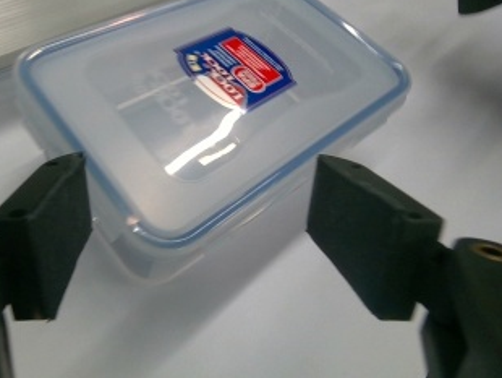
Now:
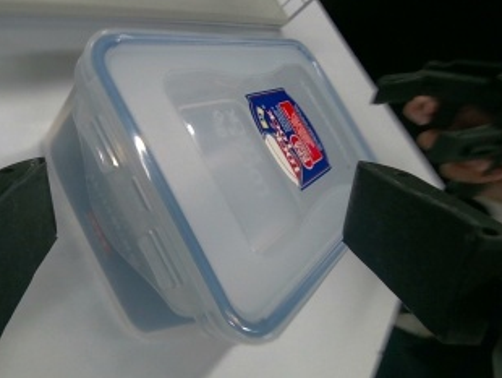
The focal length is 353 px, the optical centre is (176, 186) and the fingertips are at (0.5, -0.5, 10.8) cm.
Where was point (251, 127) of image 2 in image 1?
[178, 75]
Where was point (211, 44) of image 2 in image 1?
[139, 20]
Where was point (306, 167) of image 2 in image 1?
[254, 92]
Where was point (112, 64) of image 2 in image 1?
[38, 71]
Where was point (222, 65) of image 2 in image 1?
[150, 33]
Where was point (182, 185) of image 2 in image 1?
[96, 141]
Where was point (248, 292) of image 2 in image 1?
[169, 213]
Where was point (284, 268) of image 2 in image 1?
[215, 188]
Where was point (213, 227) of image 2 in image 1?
[127, 166]
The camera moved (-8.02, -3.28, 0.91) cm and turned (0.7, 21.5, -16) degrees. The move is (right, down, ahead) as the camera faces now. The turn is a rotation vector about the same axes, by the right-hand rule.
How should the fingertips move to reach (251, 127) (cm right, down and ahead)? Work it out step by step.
Match in image 1: (178, 75)
Lens distortion: small
With the camera's turn undone = (178, 75) rotated by (-0.7, -21.5, 16) degrees = (74, 60)
Shift in x = 74 - 251 = -177 px
Pixels from centre = 74 - 176 = -102 px
Depth = (focal length × move right - pixels from centre × move ahead) / shift = (353 × (-8.02) - (-102) × 0.91) / (-177) = (-2831.06 - (-92.82)) / (-177) = -2738.24 / (-177) = 15.5 cm
Right of the camera = (x - centre x) × depth / focal length = (251 - 176) × 15.5 / 353 = 3.3 cm
Down from the camera = (y - centre y) × depth / focal length = (127 - 186) × 15.5 / 353 = -2.6 cm
From the fingertips = (right, down, depth) - fingertips = (3.3, -2.6, 15.5) - (0.5, -0.5, 10.8) = (2.8, -2.1, 4.7) cm
Between the fingers? no
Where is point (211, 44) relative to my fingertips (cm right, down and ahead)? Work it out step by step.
Match in image 1: (139, 20)
Lens distortion: small
With the camera's turn undone = (139, 20) rotated by (-0.7, -21.5, 16) degrees = (49, -13)
Shift in x = 49 - 211 = -162 px
Pixels from centre = 49 - 176 = -127 px
Depth = (focal length × move right - pixels from centre × move ahead) / shift = (353 × (-8.02) - (-127) × 0.91) / (-162) = (-2831.06 - (-115.57)) / (-162) = -2715.49 / (-162) = 16.8 cm
Right of the camera = (x - centre x) × depth / focal length = (211 - 176) × 16.8 / 353 = 1.7 cm
Down from the camera = (y - centre y) × depth / focal length = (44 - 186) × 16.8 / 353 = -6.8 cm
From the fingertips = (right, down, depth) - fingertips = (1.7, -6.8, 16.8) - (0.5, -0.5, 10.8) = (1.2, -6.3, 6.0) cm
Between the fingers? no
